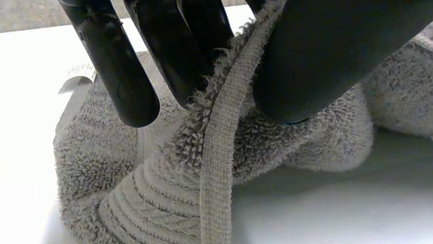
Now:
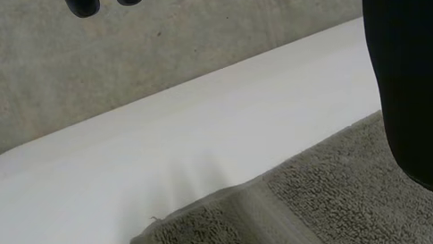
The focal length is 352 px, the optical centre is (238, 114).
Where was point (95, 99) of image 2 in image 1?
[36, 11]
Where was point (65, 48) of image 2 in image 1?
out of view
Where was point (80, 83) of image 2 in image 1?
out of view
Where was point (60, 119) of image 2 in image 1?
out of view
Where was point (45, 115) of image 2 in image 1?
out of view
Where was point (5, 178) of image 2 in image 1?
out of view
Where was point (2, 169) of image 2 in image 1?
out of view
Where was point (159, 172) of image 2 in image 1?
[67, 93]
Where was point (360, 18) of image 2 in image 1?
out of view
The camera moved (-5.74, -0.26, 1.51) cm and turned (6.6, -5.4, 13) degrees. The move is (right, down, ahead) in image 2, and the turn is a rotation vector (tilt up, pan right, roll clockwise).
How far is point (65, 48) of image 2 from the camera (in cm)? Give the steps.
In image 1: out of view, so can't triangulate
Depth by eye ~ 59.5 cm
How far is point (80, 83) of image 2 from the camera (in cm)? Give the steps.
In image 1: out of view, so can't triangulate
Depth by eye ~ 61.8 cm
